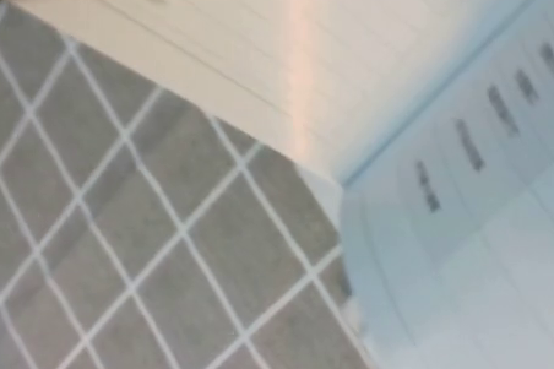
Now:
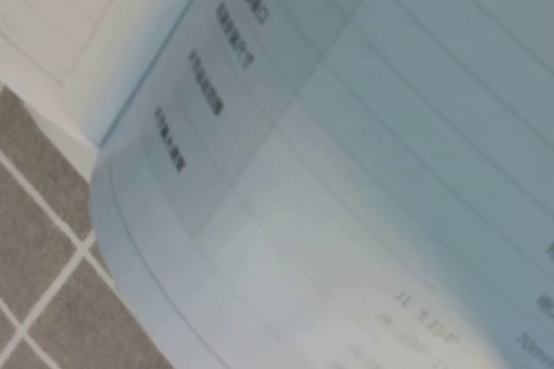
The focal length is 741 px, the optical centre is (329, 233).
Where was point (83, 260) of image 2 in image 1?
[311, 283]
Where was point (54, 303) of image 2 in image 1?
[278, 317]
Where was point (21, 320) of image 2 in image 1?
[245, 327]
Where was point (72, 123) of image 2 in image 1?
[330, 168]
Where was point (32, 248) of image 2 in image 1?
[268, 268]
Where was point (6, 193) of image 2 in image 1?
[255, 220]
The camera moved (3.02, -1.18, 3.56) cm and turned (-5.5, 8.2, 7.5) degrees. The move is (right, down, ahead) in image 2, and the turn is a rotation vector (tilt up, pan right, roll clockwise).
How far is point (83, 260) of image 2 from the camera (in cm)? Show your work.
Same point in image 1: (311, 283)
Lens distortion: small
With the camera's turn undone = (311, 283) rotated by (5.5, -8.2, -7.5) degrees = (206, 221)
Shift in x = 206 - 83 = 123 px
Pixels from centre = 206 - 329 = -123 px
Depth = (focal length * move right - pixels from centre * move ahead) / shift = (741 * 3.02 - (-123) * 3.56) / 123 = (2237.82 - (-437.88)) / 123 = 2675.7 / 123 = 21.8 cm
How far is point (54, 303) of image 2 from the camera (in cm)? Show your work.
Same point in image 1: (278, 317)
Lens distortion: small
With the camera's turn undone = (278, 317) rotated by (5.5, -8.2, -7.5) degrees = (178, 260)
Shift in x = 178 - 54 = 124 px
Pixels from centre = 178 - 329 = -151 px
Depth = (focal length * move right - pixels from centre * move ahead) / shift = (741 * 3.02 - (-151) * 3.56) / 124 = (2237.82 - (-537.56)) / 124 = 2775.38 / 124 = 22.4 cm
